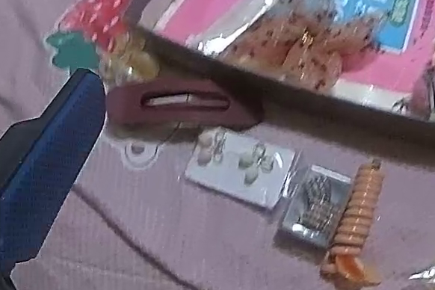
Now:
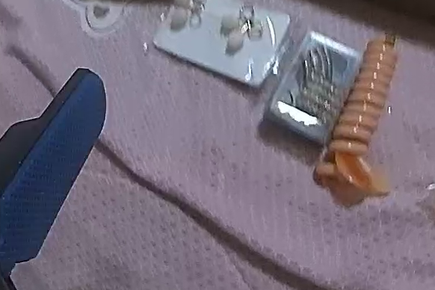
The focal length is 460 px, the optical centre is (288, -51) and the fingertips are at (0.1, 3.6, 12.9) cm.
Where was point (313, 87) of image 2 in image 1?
[315, 208]
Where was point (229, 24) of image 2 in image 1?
[245, 160]
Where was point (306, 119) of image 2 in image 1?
[311, 233]
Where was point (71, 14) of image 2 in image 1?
[112, 151]
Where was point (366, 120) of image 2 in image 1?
[359, 229]
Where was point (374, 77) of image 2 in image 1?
[365, 195]
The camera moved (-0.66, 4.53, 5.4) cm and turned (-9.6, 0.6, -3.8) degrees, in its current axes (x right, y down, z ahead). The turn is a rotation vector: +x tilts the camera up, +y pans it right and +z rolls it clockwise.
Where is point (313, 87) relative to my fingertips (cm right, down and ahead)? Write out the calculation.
Same point in image 1: (315, 208)
Lens distortion: too large to triangulate
Depth ≈ 20.3 cm
Right of the camera ≈ 1.2 cm
Down from the camera ≈ 6.3 cm
From the fingertips = (right, down, depth) − fingertips = (1.2, 6.3, 20.3) − (0.1, 3.6, 12.9) = (1.1, 2.7, 7.4) cm
Is that point where the fingertips would close? no
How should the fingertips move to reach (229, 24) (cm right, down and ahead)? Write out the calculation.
Same point in image 1: (245, 160)
Lens distortion: too large to triangulate
Depth ≈ 22.9 cm
Right of the camera = (x − centre x) × depth / focal length = (229 − 288) × 22.9 / 460 = -2.9 cm
Down from the camera = (y − centre y) × depth / focal length = (24 − (-51)) × 22.9 / 460 = 3.7 cm
From the fingertips = (right, down, depth) − fingertips = (-2.9, 3.7, 22.9) − (0.1, 3.6, 12.9) = (-3.0, 0.1, 10.0) cm
Is that point where the fingertips would close? no
